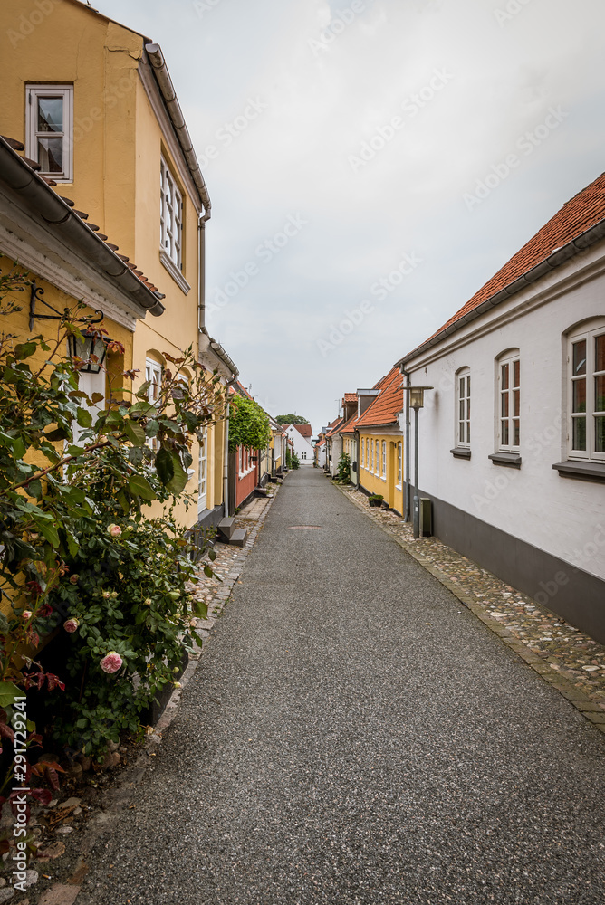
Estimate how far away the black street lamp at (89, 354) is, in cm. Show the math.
Edge pixels: (87, 334), (87, 373)
Actual size ≈ 28.3 cm
Size in the image = 373 - 334 = 39 px
Focal length ≈ 530 px
Distance from the camera = focal length * actual size / size in the image = 530 * 28.3 / 39 = 384.6 cm
